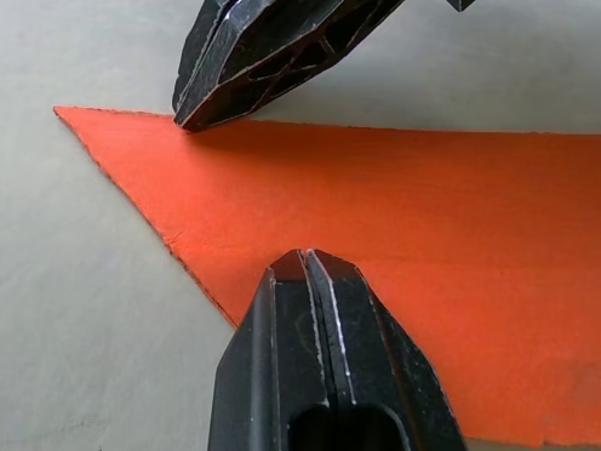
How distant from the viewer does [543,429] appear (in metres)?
0.086

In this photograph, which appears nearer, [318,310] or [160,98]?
[318,310]

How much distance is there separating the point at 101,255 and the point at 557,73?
129 millimetres

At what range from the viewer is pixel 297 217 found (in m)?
0.105

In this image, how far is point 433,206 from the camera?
4.30 inches

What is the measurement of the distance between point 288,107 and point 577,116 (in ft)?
0.250

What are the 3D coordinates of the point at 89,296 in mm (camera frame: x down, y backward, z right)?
(15, -95, -44)

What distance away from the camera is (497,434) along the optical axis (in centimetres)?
8.5

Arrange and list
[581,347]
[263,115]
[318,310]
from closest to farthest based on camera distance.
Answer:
[318,310], [581,347], [263,115]

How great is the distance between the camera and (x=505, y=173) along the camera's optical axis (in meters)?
0.114

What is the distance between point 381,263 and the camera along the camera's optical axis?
101 millimetres

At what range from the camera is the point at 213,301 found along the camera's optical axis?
0.095 metres

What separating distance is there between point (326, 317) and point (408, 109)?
7.7 cm

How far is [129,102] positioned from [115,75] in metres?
0.011

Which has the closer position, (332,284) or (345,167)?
(332,284)

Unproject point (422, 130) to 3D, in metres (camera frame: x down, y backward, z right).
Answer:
(-0.024, -0.122, 0.030)

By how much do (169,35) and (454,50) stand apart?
3.21 inches

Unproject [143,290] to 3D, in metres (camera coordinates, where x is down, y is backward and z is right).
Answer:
(0.013, -0.097, -0.033)

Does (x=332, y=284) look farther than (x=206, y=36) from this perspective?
No

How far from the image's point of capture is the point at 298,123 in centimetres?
12.1

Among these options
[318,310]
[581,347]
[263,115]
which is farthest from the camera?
[263,115]

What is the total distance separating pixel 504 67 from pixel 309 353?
0.110 meters

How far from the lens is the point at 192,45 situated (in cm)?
10.9
